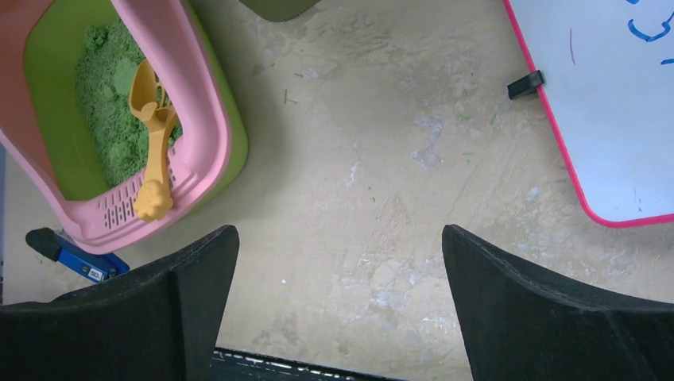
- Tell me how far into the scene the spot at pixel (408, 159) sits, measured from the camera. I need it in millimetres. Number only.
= 382
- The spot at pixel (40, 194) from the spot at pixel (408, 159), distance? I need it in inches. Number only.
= 24.8
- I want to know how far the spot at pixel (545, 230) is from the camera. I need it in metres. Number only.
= 0.336
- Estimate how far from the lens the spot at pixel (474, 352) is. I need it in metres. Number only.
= 0.114
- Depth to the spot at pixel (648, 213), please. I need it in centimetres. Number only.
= 25.6
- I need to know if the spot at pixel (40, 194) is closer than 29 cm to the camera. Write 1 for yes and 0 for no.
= 0
